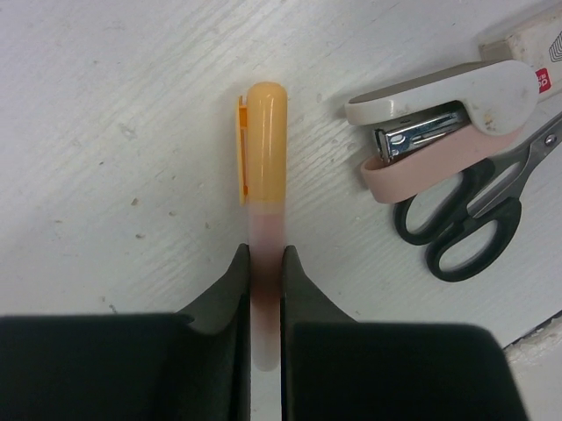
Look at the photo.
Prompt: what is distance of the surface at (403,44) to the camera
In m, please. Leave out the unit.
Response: 0.136

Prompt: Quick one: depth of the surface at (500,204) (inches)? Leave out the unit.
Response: 6.2

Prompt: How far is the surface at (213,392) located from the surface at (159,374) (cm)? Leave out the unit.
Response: 2.5

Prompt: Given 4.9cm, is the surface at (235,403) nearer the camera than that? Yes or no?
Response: No.

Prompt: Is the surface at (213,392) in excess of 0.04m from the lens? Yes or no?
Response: Yes.

